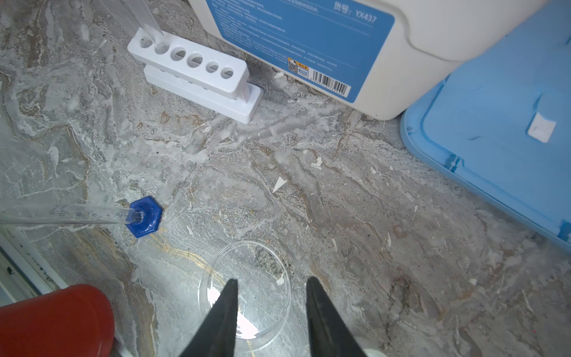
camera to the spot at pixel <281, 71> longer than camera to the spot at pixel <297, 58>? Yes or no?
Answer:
yes
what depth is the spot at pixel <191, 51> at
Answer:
21.4 centimetres
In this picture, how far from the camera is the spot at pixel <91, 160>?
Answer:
25.4 centimetres
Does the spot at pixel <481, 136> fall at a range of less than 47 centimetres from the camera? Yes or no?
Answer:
yes
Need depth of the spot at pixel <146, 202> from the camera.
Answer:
23.0 centimetres
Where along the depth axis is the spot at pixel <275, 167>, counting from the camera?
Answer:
22.9 centimetres
